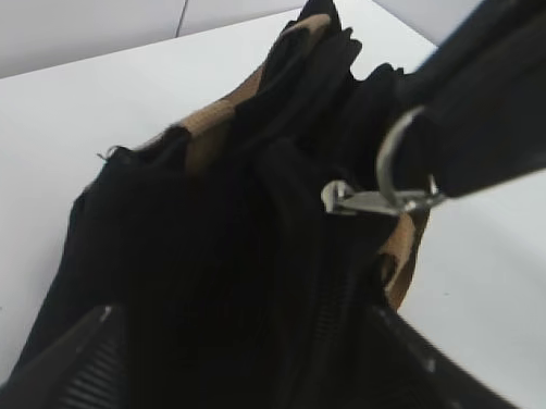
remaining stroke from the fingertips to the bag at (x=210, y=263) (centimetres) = 6.5
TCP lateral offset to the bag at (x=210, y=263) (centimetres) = 1.1 left
